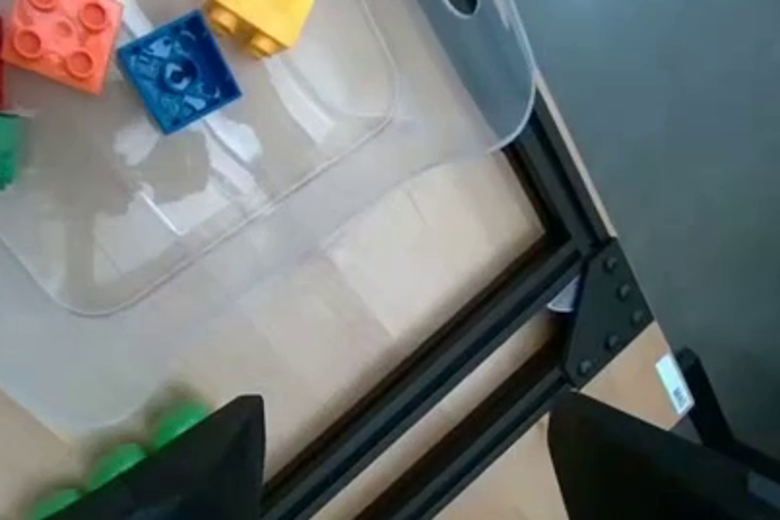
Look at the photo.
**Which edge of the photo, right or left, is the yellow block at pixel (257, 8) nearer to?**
Left.

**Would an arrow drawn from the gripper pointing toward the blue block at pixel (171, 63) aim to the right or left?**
Left.

